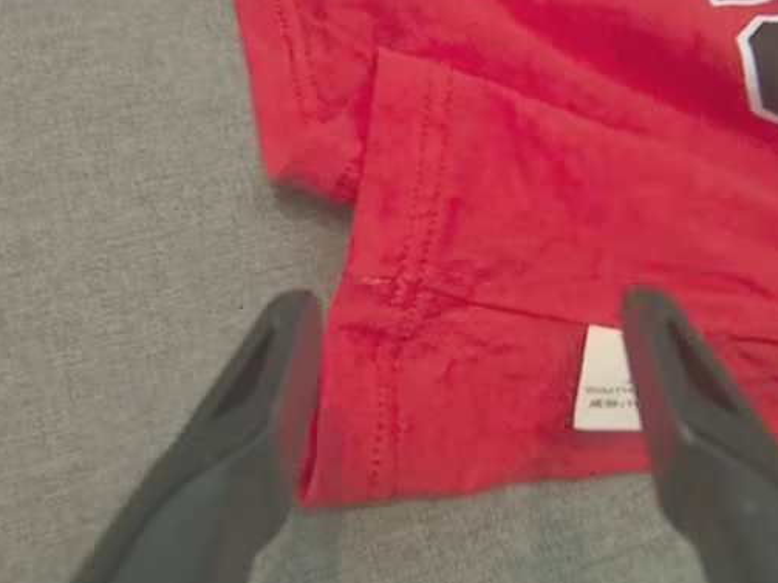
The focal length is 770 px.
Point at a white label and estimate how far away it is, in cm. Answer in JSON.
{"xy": [603, 402], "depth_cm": 15.9}
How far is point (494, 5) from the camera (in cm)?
20.9
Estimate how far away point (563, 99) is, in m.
0.196
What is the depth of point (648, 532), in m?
0.167
